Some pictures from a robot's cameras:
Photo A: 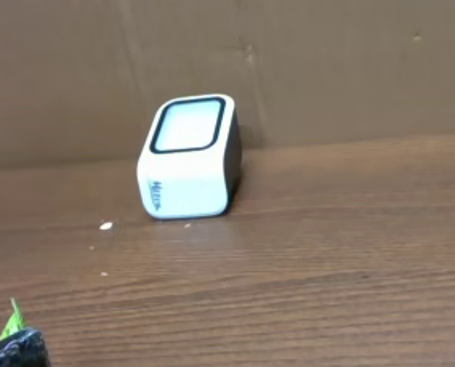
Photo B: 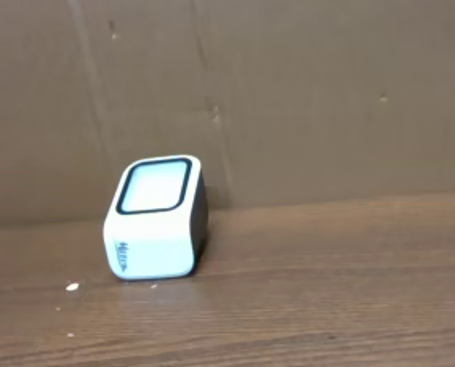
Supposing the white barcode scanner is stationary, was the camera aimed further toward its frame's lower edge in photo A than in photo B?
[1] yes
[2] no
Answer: [1] yes
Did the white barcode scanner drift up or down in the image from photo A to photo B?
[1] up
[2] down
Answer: [2] down
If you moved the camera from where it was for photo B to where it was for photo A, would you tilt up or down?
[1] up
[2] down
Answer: [2] down
